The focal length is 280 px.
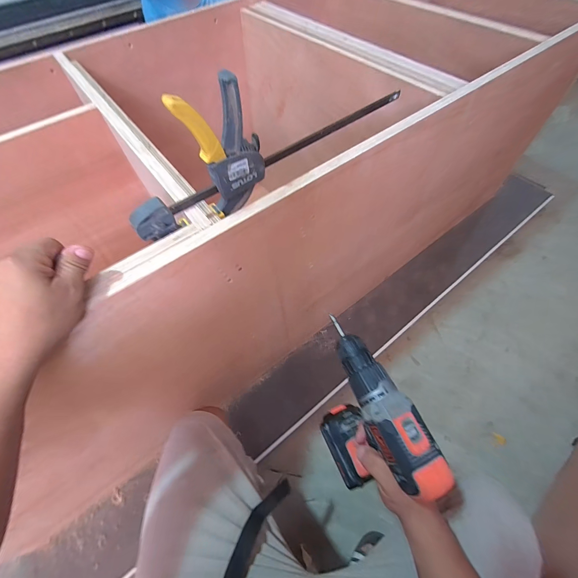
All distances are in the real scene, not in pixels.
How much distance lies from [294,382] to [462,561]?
0.540 metres

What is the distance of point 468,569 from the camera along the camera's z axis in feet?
1.022

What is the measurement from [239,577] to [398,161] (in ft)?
2.283

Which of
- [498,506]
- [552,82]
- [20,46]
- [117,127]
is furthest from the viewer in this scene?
[20,46]

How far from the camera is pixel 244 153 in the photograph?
0.354 m

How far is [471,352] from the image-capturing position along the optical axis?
0.879 meters

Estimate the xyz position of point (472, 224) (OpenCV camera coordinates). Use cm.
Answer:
(70.1, -24.8, 107.9)

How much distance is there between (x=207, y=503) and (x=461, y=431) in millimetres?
672

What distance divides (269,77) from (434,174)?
60.1 centimetres

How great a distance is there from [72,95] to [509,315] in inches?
55.27

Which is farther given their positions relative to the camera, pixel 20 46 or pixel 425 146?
pixel 20 46

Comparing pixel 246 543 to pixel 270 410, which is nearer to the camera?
pixel 246 543

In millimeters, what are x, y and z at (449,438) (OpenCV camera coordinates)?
(428, 398, 752)

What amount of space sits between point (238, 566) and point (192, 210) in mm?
500

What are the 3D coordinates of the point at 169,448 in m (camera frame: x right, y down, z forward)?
(-0.234, 0.312, 0.554)

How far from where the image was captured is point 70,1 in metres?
0.973

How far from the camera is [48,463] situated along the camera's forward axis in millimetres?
450

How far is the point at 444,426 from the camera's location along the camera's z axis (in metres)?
0.765

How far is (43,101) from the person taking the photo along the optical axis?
67.1 centimetres

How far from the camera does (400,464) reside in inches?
11.68

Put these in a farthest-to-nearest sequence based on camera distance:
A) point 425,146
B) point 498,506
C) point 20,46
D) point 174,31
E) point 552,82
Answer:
point 20,46, point 174,31, point 552,82, point 425,146, point 498,506

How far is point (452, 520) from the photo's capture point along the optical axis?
39.7cm

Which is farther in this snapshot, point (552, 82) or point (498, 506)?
point (552, 82)
